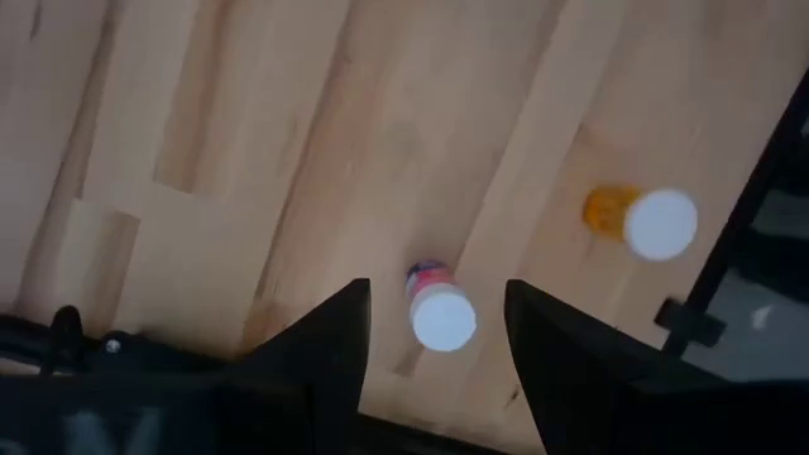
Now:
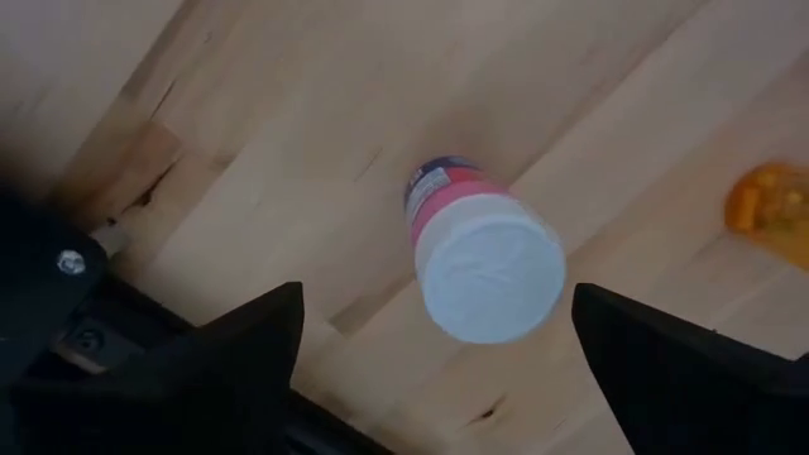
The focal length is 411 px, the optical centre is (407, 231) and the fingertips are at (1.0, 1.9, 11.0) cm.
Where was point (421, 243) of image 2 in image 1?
[412, 314]
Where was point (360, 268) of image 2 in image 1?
[399, 334]
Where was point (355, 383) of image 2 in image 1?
[425, 404]
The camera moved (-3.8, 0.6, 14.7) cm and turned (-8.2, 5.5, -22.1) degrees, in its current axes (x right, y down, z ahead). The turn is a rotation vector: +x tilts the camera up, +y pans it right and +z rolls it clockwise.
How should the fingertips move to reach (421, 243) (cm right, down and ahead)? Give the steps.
Match in image 1: (412, 314)
Lens distortion: small
Without the rotation = (412, 314) rotated by (8.2, -5.5, 22.1) degrees = (353, 244)
Shift in x = 353 - 421 = -68 px
Pixels from centre = 353 - 407 = -54 px
Depth = (focal length · move right - pixels from centre · move ahead) / shift = (411 · (-3.8) - (-54) · 14.7) / (-68) = (-1561.8 - (-793.8)) / (-68) = -768 / (-68) = 11.3 cm
Right of the camera = (x - centre x) · depth / focal length = (421 - 407) · 11.3 / 411 = 0.4 cm
Down from the camera = (y - centre y) · depth / focal length = (243 - 231) · 11.3 / 411 = 0.3 cm
Offset = (right, down, depth) - fingertips = (0.4, 0.3, 11.3) - (1.0, 1.9, 11.0) = (-0.6, -1.6, 0.3) cm
Would closing now pinch that exact spot? maybe
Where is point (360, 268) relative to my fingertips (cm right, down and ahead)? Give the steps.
Match in image 1: (399, 334)
Lens distortion: small
Without the rotation = (399, 334) rotated by (8.2, -5.5, 22.1) degrees = (334, 258)
Shift in x = 334 - 360 = -26 px
Pixels from centre = 334 - 407 = -73 px
Depth = (focal length · move right - pixels from centre · move ahead) / shift = (411 · (-3.8) - (-73) · 14.7) / (-26) = (-1561.8 - (-1073.1)) / (-26) = -488.7 / (-26) = 18.8 cm
Right of the camera = (x - centre x) · depth / focal length = (360 - 407) · 18.8 / 411 = -2.1 cm
Down from the camera = (y - centre y) · depth / focal length = (268 - 231) · 18.8 / 411 = 1.7 cm
Offset = (right, down, depth) - fingertips = (-2.1, 1.7, 18.8) - (1.0, 1.9, 11.0) = (-3.1, -0.2, 7.8) cm
Would closing now pinch that exact spot? no
